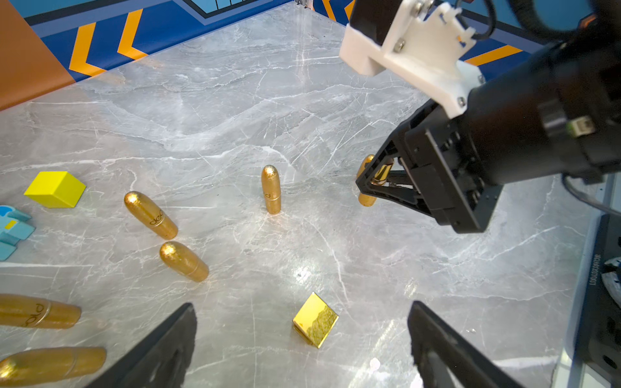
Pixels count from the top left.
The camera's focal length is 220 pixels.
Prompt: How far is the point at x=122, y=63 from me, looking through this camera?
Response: 17.2 in.

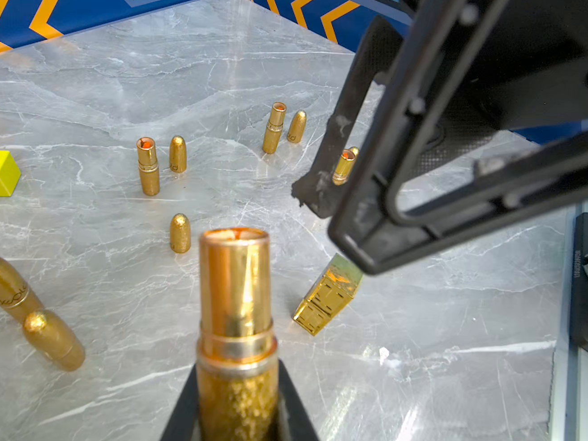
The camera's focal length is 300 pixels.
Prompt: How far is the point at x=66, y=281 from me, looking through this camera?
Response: 8.7 in.

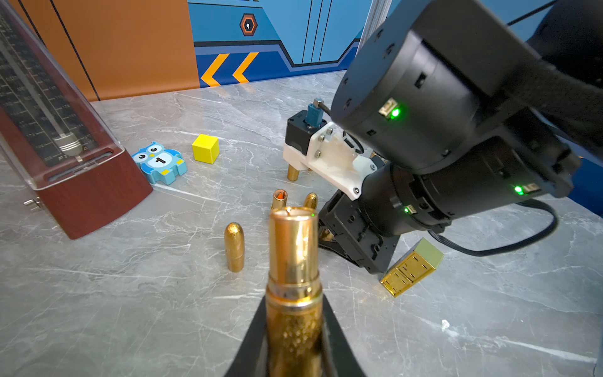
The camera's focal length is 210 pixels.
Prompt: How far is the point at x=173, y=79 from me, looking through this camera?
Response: 19.2 in.

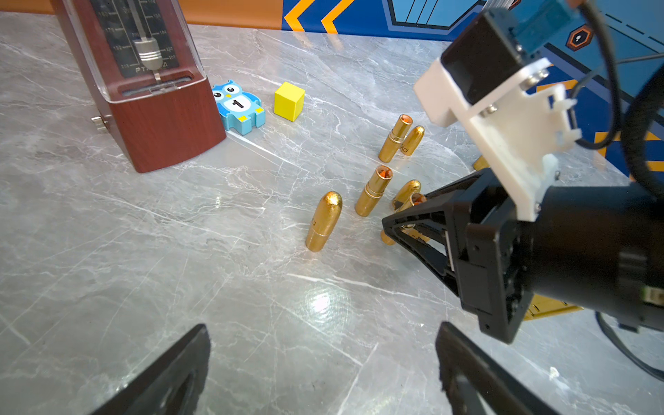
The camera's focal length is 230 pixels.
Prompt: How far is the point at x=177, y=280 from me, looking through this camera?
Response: 7.1 in.

